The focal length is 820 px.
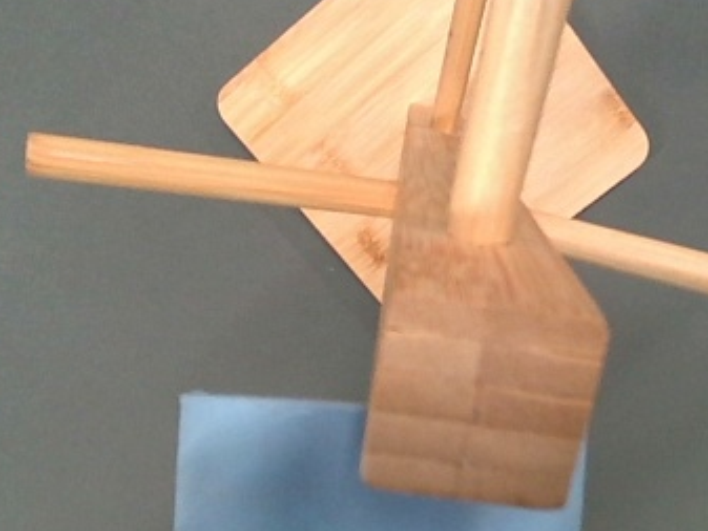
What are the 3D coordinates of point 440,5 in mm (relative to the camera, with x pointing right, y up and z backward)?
(41, 124, -391)

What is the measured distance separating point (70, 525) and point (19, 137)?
0.747 ft

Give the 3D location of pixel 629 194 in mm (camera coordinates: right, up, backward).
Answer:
(144, 37, -419)

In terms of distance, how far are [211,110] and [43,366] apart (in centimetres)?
17.3

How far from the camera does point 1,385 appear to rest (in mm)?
467

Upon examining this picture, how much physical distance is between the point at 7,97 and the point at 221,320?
15.6 centimetres

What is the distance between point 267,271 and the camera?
0.441 m

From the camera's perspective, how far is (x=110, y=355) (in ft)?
1.504

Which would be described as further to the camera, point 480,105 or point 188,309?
point 188,309

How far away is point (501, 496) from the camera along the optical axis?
0.304 feet

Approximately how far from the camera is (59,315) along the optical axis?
454 millimetres

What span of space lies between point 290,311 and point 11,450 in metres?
0.185

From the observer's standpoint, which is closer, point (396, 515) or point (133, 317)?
point (396, 515)

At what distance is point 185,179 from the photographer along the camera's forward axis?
0.589 ft

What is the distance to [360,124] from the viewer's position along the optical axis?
0.408m

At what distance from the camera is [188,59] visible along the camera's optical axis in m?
0.416

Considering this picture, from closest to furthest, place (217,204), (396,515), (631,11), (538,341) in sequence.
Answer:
(538,341) → (396,515) → (631,11) → (217,204)

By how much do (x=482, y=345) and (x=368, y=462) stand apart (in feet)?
0.063

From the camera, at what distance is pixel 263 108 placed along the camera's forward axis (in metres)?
0.409

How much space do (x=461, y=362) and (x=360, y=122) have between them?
0.330 metres

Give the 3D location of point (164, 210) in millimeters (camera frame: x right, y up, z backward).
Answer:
(-98, 28, -436)

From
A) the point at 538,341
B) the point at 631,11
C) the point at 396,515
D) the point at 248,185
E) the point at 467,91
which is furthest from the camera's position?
the point at 631,11

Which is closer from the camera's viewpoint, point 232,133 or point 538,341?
point 538,341
